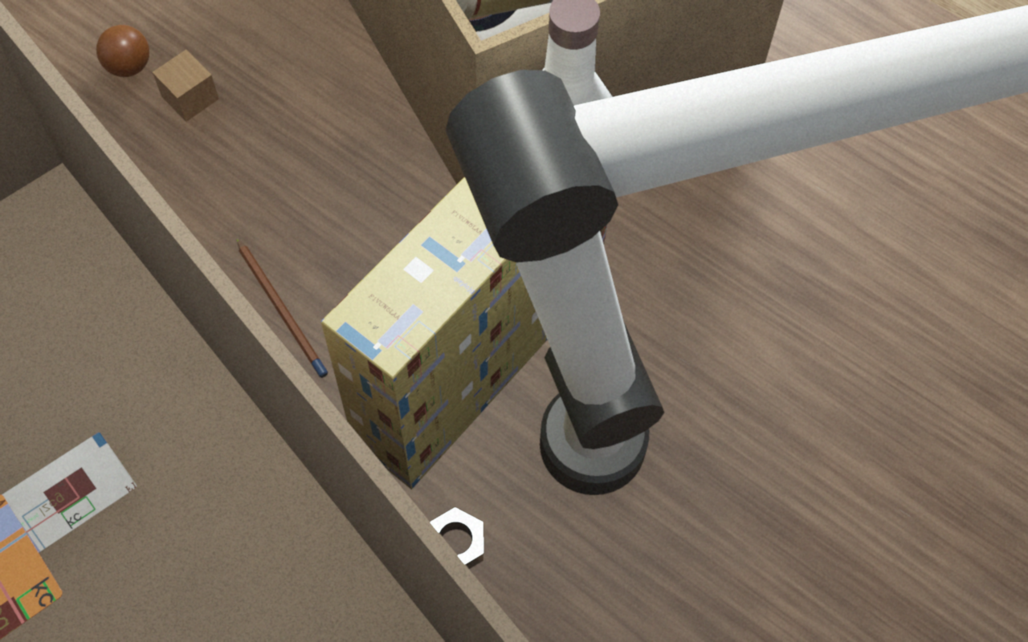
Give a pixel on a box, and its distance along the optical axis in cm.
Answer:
(430, 338), 81.4 cm

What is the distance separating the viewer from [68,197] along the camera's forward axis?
3.564ft

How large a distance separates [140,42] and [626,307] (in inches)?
17.97

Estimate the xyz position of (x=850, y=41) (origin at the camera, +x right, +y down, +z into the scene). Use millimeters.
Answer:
(290, -241, 1169)

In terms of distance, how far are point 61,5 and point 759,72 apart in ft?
2.44

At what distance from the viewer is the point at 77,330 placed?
1.04 m

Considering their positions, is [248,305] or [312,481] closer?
[248,305]

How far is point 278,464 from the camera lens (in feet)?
3.25

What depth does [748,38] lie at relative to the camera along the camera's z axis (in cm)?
104.7

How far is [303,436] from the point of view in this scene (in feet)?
2.92

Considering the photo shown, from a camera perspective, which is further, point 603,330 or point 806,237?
point 806,237

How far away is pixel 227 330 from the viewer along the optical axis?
34.71 inches

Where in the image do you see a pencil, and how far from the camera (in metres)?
[283,310], 1.041 metres

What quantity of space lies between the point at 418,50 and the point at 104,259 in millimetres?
297

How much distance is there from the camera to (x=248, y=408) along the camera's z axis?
1010 mm

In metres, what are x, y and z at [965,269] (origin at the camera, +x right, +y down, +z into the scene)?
(0.358, -0.041, 1.073)

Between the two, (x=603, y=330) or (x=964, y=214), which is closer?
(x=603, y=330)

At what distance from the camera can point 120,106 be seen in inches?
44.45

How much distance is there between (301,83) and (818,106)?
0.59m
